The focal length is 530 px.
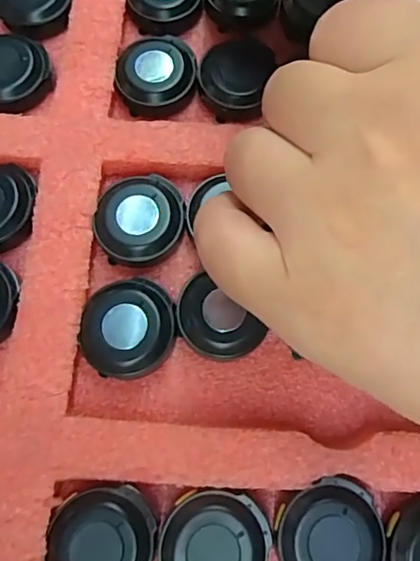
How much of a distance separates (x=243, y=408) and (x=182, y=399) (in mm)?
19

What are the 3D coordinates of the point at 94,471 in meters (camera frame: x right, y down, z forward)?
(-0.032, 0.052, 0.158)

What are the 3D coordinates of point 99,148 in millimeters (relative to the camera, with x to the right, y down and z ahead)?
(-38, -46, 180)

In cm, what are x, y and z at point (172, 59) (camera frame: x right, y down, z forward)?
(-1.4, -8.1, 18.8)

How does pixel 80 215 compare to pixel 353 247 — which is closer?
pixel 353 247

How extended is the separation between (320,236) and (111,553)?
0.104m

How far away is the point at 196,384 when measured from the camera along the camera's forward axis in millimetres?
175

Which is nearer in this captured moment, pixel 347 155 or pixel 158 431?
pixel 347 155

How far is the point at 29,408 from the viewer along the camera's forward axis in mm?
162

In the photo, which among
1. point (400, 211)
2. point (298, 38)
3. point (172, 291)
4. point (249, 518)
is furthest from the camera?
point (298, 38)

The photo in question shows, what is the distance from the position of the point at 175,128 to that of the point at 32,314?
7.7 cm

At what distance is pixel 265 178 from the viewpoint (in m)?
0.121

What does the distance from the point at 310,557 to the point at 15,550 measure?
0.079 metres

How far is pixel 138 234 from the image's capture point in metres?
0.173

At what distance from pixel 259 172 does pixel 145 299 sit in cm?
6.5

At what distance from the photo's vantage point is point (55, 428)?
0.527ft

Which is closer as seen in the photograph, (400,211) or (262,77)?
(400,211)

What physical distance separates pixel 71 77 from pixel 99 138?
28 mm

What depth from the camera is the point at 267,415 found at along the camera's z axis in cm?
17.2

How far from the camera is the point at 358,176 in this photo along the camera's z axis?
0.103 meters

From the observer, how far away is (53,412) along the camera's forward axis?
0.162 m

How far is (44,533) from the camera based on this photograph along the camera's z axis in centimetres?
15.5

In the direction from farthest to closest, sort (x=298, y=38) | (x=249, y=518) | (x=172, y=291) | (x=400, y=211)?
(x=298, y=38), (x=172, y=291), (x=249, y=518), (x=400, y=211)
